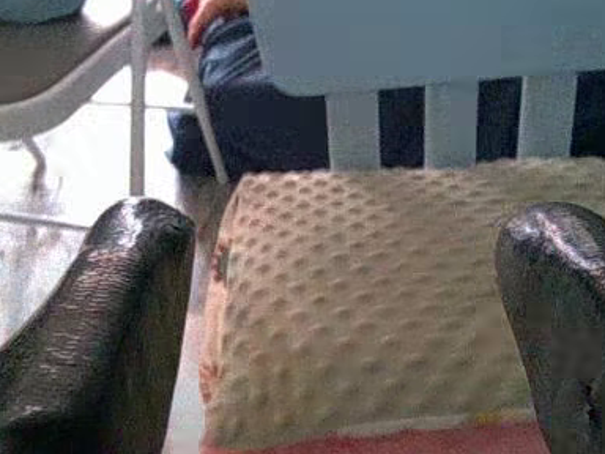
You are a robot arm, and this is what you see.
Operator: Please tell me the depth of the point at column 397, row 0 as seen from the camera. Report lengths in cm.
Robot: 51.8
Operator: Of the point at column 204, row 84 and the point at column 33, row 0, which lies nearer to the camera?
Robot: point at column 33, row 0
Operator: Depth to the point at column 418, row 213, please. Report lengths in cm.
Robot: 49.7
